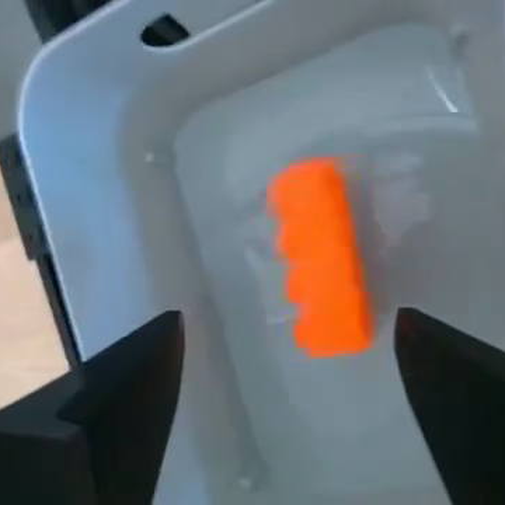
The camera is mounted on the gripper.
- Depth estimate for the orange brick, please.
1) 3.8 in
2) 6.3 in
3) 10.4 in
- 2)
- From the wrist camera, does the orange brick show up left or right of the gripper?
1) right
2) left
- 1)
